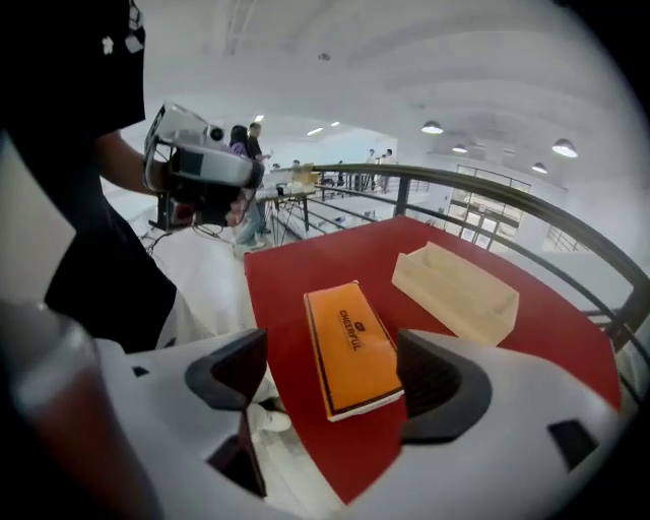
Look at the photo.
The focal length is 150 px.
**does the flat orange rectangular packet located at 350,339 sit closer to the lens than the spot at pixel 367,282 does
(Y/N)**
Y

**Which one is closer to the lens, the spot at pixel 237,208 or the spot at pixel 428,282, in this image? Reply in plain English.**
Of the spot at pixel 237,208 and the spot at pixel 428,282, the camera is closer to the spot at pixel 237,208.

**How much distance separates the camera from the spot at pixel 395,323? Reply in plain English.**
As far as I can tell, the spot at pixel 395,323 is 0.25 m from the camera.

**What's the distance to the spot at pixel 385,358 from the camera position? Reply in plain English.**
From where the picture was taken, the spot at pixel 385,358 is about 0.14 m away.

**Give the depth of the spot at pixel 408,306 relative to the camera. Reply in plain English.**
The camera depth at the spot at pixel 408,306 is 0.29 m.

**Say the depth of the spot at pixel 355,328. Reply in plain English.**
The distance from the camera to the spot at pixel 355,328 is 0.17 m.

